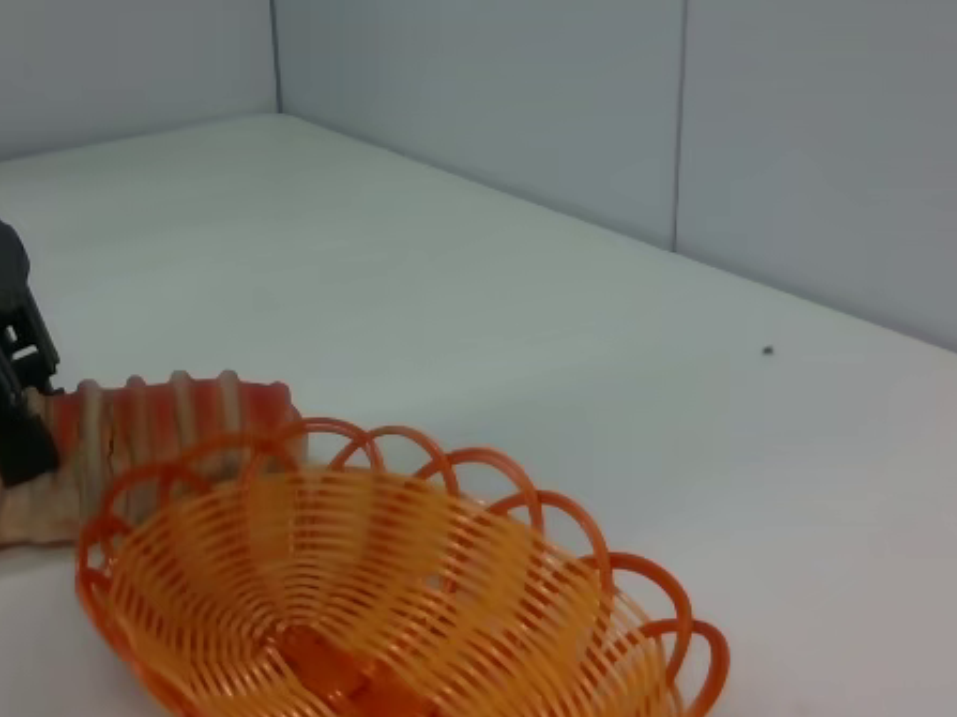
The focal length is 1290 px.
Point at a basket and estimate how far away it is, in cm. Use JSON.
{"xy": [345, 613], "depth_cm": 36.8}
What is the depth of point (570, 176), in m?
0.737
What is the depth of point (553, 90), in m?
0.734
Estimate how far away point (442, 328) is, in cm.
59.5
